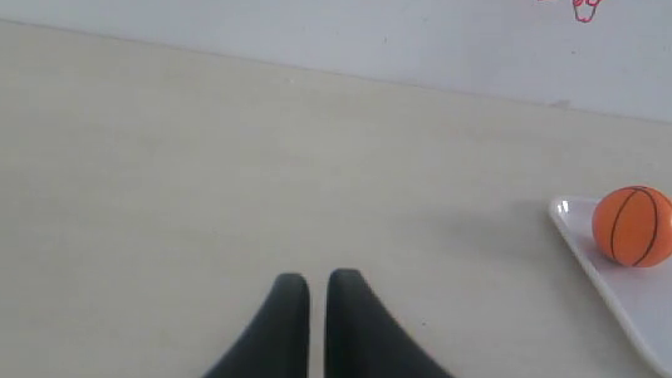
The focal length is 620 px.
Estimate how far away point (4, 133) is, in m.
0.484
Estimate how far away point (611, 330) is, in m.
0.416
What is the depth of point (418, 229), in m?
0.474
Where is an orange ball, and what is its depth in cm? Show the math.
Location: (636, 226)
Endpoints: (636, 186), (636, 266)
Span in pixels = 266 − 186 = 80 px
True span ≈ 6.0 cm
Depth = focal length × true span / span in pixels = 620 × 6.0 / 80 = 46.5 cm
